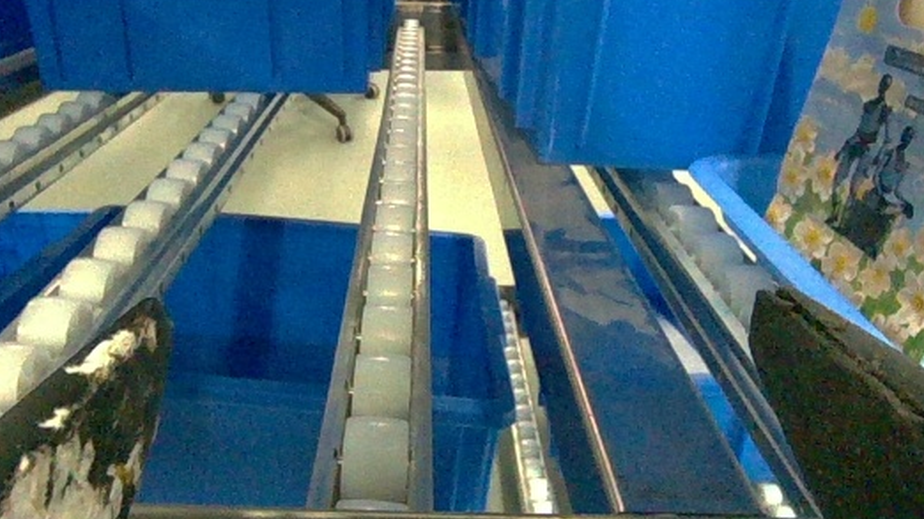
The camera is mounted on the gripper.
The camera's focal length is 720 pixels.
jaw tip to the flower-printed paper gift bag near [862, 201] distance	25.7 cm
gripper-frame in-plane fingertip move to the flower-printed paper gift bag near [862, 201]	right by 17.7 cm, then down by 9.1 cm
